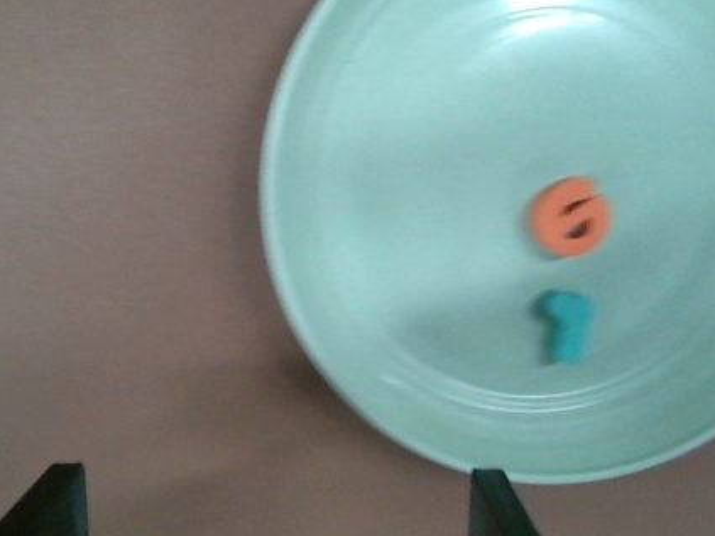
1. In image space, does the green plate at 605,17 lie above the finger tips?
yes
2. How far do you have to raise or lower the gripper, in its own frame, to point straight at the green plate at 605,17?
12.9 cm up
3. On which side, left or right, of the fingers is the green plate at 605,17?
right
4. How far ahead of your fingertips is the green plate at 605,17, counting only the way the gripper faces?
6.8 cm
